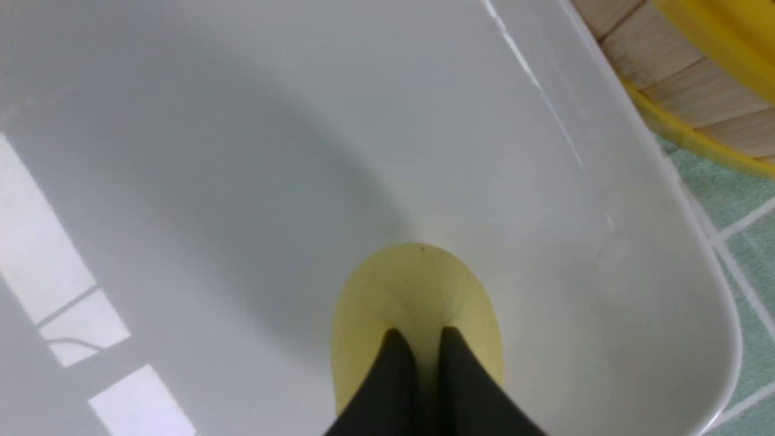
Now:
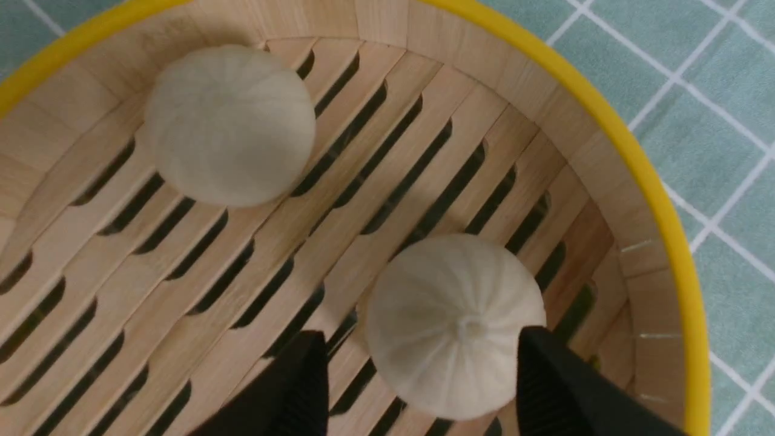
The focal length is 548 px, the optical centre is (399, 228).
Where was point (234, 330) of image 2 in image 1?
out of view
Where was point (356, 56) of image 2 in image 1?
out of view
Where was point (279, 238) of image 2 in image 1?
out of view
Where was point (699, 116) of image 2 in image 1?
out of view
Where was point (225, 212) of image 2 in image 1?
out of view
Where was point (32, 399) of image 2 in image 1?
out of view
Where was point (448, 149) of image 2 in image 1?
out of view
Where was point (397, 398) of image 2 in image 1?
out of view
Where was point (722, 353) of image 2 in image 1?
out of view
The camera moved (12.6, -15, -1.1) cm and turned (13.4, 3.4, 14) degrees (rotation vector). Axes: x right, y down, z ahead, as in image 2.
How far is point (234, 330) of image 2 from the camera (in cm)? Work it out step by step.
In image 1: out of view, so can't triangulate
Depth by eye: about 18.0 cm
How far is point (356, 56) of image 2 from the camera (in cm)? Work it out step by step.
In image 1: out of view, so can't triangulate
Depth by eye: about 19.9 cm
